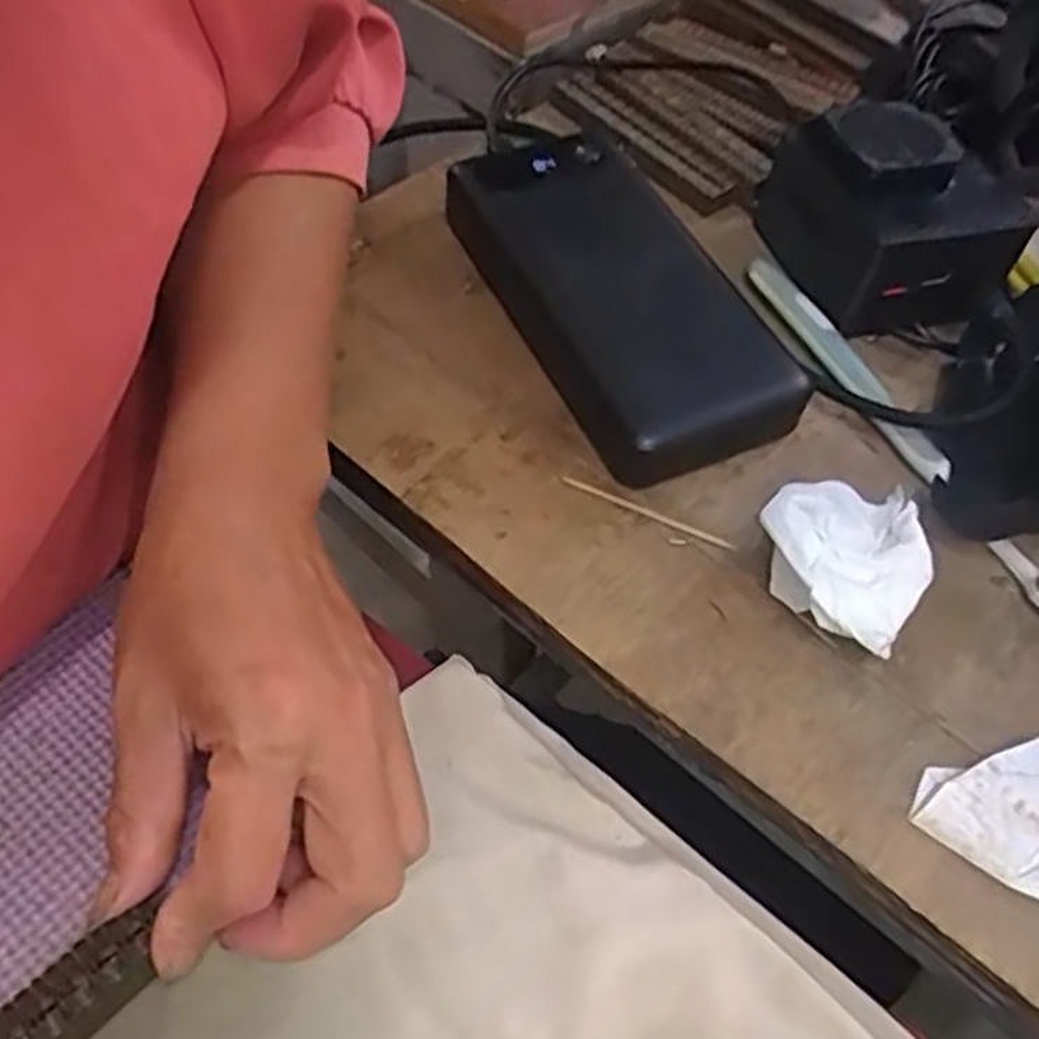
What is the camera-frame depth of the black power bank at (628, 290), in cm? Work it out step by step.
Opposite edges: (525, 145), (729, 457)
Real span across the line of sight ≈ 13.6 cm
Apparent span = sqrt((729 - 525)^2 + (457 - 145)^2) = 373 px
Focal length ≈ 970 px
Depth = focal length * real span / apparent span = 970 * 13.6 / 373 = 35.4 cm
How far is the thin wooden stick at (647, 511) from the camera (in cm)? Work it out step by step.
Opposite edges: (561, 478), (735, 550)
Real span across the line of sight ≈ 6.1 cm
Apparent span = sqrt((735 - 561)^2 + (550 - 478)^2) = 188 px
Depth = focal length * real span / apparent span = 970 * 6.1 / 188 = 31.5 cm
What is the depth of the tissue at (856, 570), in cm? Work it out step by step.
Opposite edges: (844, 482), (844, 637)
Real span across the line of sight ≈ 4.8 cm
Apparent span = 637 - 482 = 155 px
Depth = focal length * real span / apparent span = 970 * 4.8 / 155 = 30.0 cm
